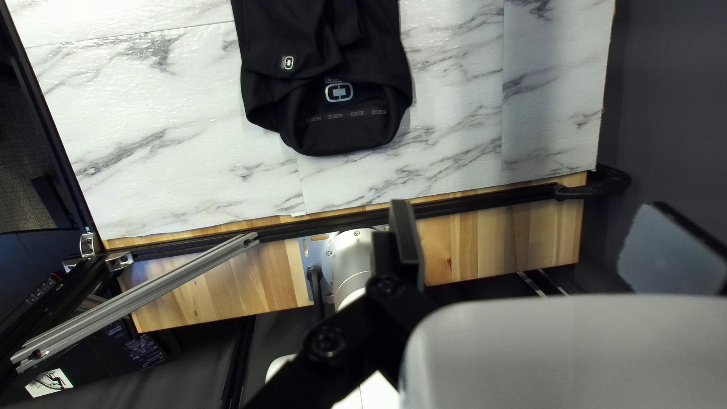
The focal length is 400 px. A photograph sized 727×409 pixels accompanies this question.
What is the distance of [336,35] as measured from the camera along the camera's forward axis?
492mm

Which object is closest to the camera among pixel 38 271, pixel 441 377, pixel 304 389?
pixel 441 377

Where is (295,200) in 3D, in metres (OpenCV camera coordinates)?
(-0.090, -0.007, 0.601)

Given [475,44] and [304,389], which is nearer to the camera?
[304,389]

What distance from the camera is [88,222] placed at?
23.10 inches

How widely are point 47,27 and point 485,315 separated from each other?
0.62m

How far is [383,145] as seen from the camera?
1.911 feet

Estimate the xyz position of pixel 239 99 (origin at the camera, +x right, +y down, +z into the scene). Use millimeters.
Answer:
(-155, -144, 540)

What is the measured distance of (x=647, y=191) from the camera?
587 mm

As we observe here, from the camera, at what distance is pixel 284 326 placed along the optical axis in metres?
1.18

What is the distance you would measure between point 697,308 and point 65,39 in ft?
2.08

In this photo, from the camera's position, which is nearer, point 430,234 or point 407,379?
point 407,379

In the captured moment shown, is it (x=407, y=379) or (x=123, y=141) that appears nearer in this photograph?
(x=407, y=379)

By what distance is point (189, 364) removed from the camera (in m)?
1.05

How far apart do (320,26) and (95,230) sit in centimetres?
44.0

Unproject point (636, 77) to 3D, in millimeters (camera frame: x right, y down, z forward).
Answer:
(400, -183, 568)

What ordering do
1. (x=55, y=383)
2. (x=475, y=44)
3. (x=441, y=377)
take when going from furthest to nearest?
(x=55, y=383) → (x=475, y=44) → (x=441, y=377)

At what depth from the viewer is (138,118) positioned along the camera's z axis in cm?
53.7

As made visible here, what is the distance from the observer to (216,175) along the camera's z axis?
0.58m

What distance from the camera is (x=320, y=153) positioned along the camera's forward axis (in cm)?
55.4

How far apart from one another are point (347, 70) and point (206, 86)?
0.19 metres

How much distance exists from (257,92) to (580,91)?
1.499 ft

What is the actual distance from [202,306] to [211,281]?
0.172 feet
